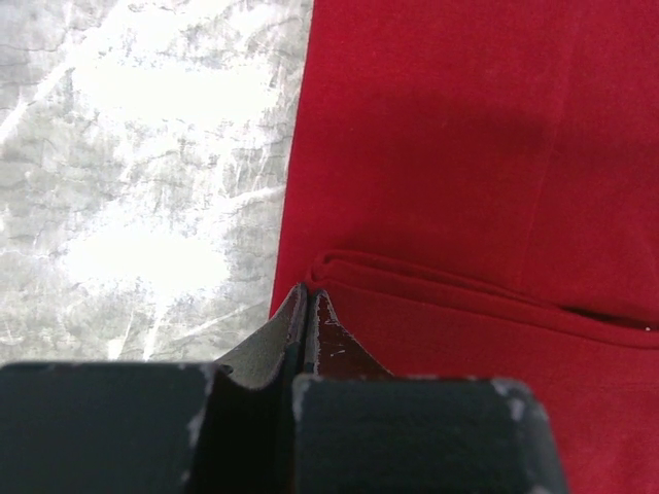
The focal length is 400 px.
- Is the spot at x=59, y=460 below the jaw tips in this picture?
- Yes.
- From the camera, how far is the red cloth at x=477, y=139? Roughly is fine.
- Maybe 15 cm.
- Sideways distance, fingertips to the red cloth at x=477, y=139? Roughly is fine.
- It's 6 cm right.
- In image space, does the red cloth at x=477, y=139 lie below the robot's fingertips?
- No.
